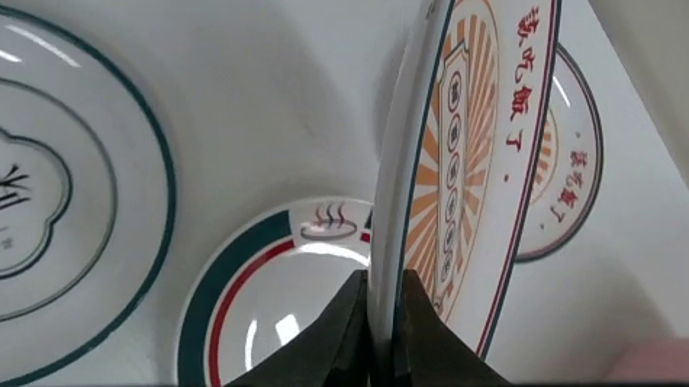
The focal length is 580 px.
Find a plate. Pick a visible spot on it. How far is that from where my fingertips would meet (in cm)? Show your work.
Where the fingertips would meet: at (387, 282), depth ≈ 14.9 cm
Plate: at (58, 181), depth ≈ 28.0 cm
Ahead = object depth - fingertip depth = 28.0 - 14.9 = 13.1 cm
Right of the fingertips ≈ -16.7 cm
Down from the fingertips ≈ -3.2 cm
Straight-line distance = √(ahead² + right² + down²) = √(13.1² + (-16.7)² + (-3.2)²) = 21.5 cm
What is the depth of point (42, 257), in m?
0.27
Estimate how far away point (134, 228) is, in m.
0.29
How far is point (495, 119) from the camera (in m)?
0.20
